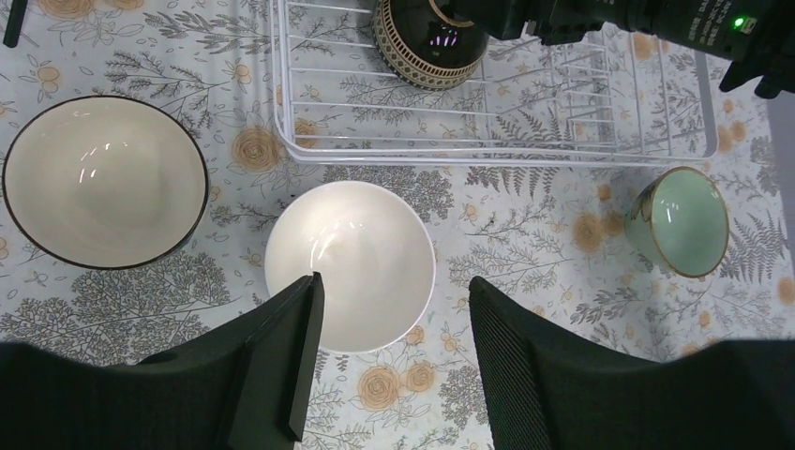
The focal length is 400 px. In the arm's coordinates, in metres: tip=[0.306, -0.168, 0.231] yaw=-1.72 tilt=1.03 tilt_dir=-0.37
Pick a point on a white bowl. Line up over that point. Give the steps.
White bowl: pixel (349, 234)
Going straight down, the gripper lands at: (310, 278)
Gap right in the picture ≈ 0.023 m
Gap up in the picture ≈ 0.035 m
Picture right, in the arm's axes = (cos(yaw), sin(yaw)) = (cos(-1.72), sin(-1.72)) = (-0.149, -0.989)
Picture up, in the arm's axes = (-sin(yaw), cos(yaw)) = (0.989, -0.149)
Move = gap right × picture right + gap up × picture up = 0.023 × (-0.149, -0.989) + 0.035 × (0.989, -0.149) = (0.031, -0.028) m
New position = tip + move = (0.306, -0.168) + (0.031, -0.028) = (0.337, -0.196) m
Length of the move = √(0.031² + (-0.028)²) = 0.042 m
Lined up before the move (within 0.02 m)? 0.042 ≥ 0.02, so no
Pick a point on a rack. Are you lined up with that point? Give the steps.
Rack: pixel (597, 102)
Going straight down, the gripper lands at: (310, 278)
Gap right in the picture ≈ 0.334 m
Gap up in the picture ≈ 0.213 m
Picture right, in the arm's axes = (cos(yaw), sin(yaw)) = (cos(-1.72), sin(-1.72)) = (-0.149, -0.989)
Picture up, in the arm's axes = (-sin(yaw), cos(yaw)) = (0.989, -0.149)
Move = gap right × picture right + gap up × picture up = 0.334 × (-0.149, -0.989) + 0.213 × (0.989, -0.149) = (0.161, -0.362) m
New position = tip + move = (0.306, -0.168) + (0.161, -0.362) = (0.467, -0.530) m
Length of the move = √(0.161² + (-0.362)²) = 0.396 m
Lined up (within 0.02 m)? 0.396 ≥ 0.02, so no
